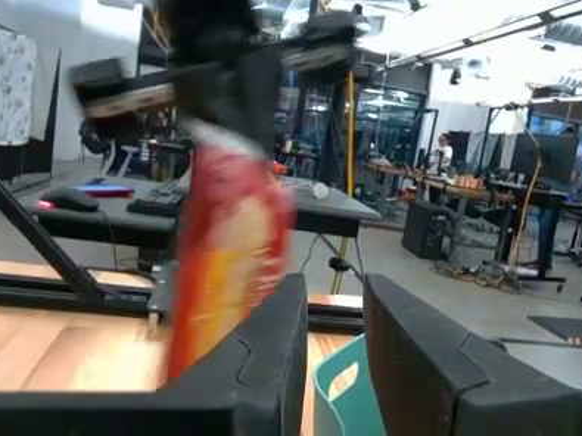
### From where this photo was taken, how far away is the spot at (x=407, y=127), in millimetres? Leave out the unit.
5340

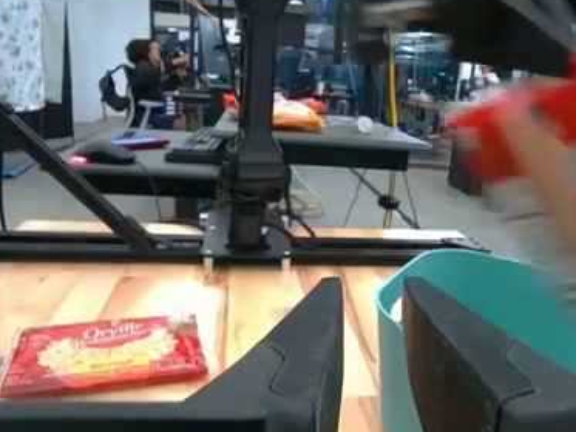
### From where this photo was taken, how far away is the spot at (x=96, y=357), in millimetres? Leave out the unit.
467

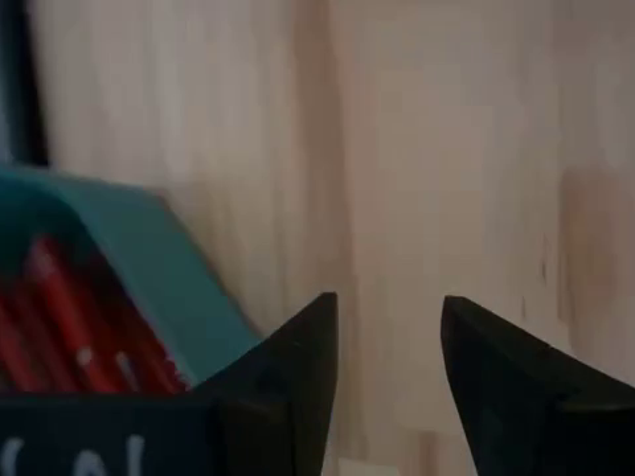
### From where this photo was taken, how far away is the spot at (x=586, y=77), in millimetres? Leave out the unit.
192

